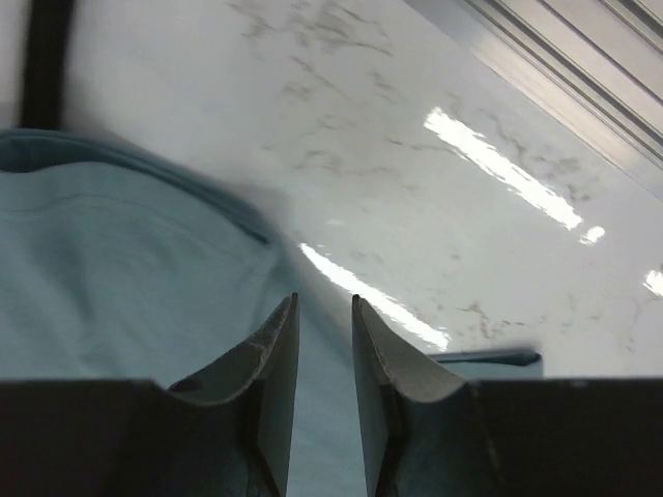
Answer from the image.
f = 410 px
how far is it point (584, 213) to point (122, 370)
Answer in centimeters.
They're about 26.5 cm apart.
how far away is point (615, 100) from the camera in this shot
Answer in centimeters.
Maybe 15.8 cm.
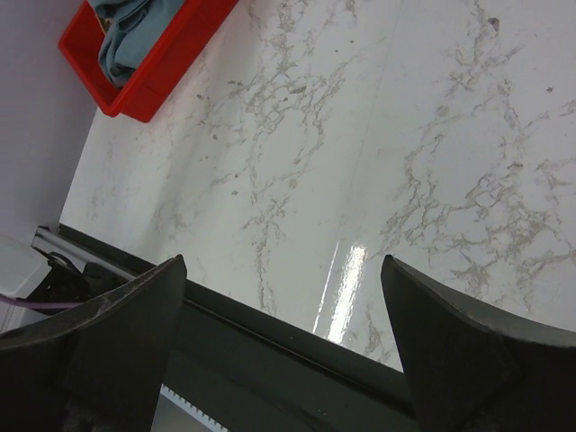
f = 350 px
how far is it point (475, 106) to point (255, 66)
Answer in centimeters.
They're about 31.8 cm apart.
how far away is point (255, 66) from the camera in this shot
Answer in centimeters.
Maybe 53.4 cm.
